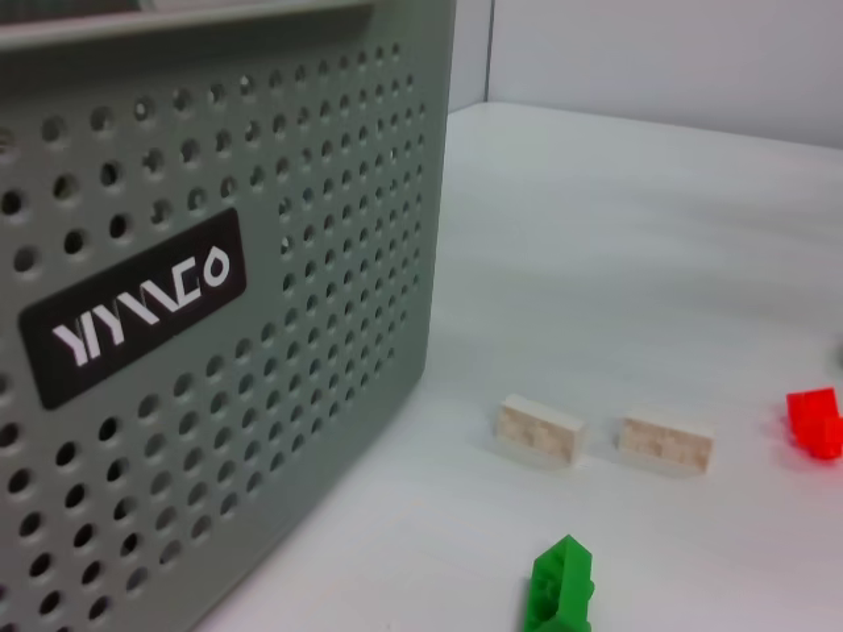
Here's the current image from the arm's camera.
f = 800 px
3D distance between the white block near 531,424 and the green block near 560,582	8.1 cm.
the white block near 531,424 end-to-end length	3.2 cm.
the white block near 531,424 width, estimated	1.7 cm.
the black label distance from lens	15.2 cm.
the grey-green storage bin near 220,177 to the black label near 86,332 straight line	4.5 cm.
